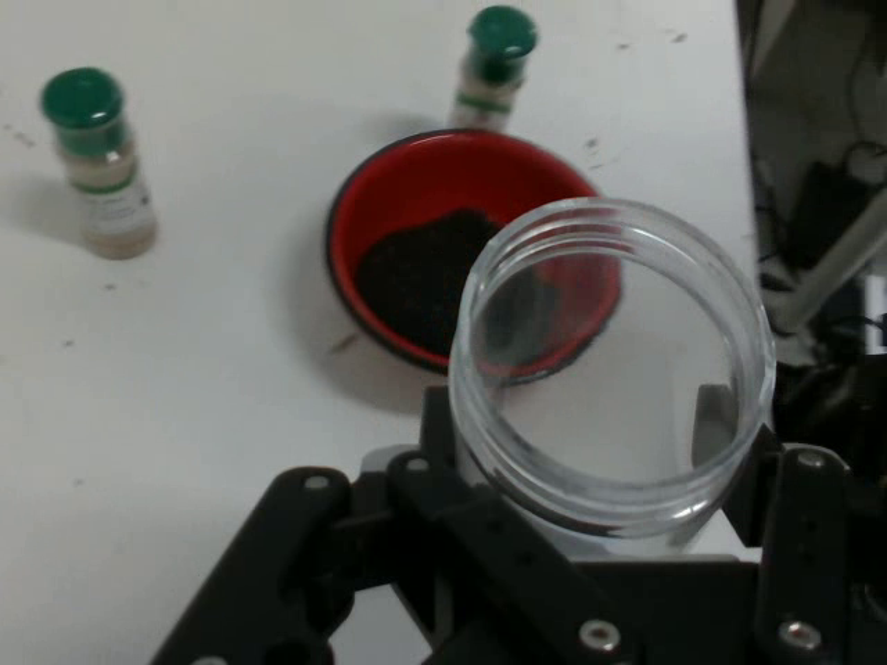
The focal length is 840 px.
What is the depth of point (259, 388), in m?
0.434
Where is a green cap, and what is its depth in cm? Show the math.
Position in the image: (503, 31)
Opposite edges: (473, 45), (535, 45)
Size in the image = 535 − 473 = 62 px
Real size ≈ 3.3 cm
Distance from the camera = focal length × real size / size in the image = 840 × 3.3 / 62 = 44.7 cm
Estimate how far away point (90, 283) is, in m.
0.450
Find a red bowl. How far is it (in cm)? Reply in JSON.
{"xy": [433, 173], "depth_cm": 46.6}
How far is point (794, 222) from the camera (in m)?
1.264
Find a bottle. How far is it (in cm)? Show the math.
Position in the image: (81, 100)
Opposite edges: (67, 174), (136, 152)
Size in the image = √((136 − 67)² + (174 − 152)²) = 72 px
Real size ≈ 3.3 cm
Distance from the camera = focal length × real size / size in the image = 840 × 3.3 / 72 = 38.5 cm
